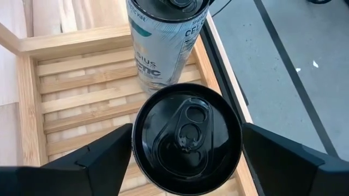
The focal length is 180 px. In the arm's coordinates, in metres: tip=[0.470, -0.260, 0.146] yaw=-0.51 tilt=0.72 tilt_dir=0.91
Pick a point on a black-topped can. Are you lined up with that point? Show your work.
Black-topped can: pixel (187, 142)
Going straight down, the gripper lands at: (190, 129)
Offset right in the image ≈ -0.004 m
Offset up in the image ≈ -0.009 m
Image right, in the arm's axes = (cos(yaw), sin(yaw)) = (cos(-0.51), sin(-0.51)) = (0.873, -0.488)
Image up, in the arm's axes = (-sin(yaw), cos(yaw)) = (0.488, 0.873)
Move = offset right × image right + offset up × image up = -0.004 × (0.873, -0.488) + (-0.009) × (0.488, 0.873) = (-0.008, -0.006) m
Target = tip + move = (0.470, -0.260) + (-0.008, -0.006) = (0.462, -0.266) m
Distance to move = √((-0.008)² + (-0.006)²) = 0.010 m
Lined up (within 0.02 m)? 0.010 < 0.02, so yes
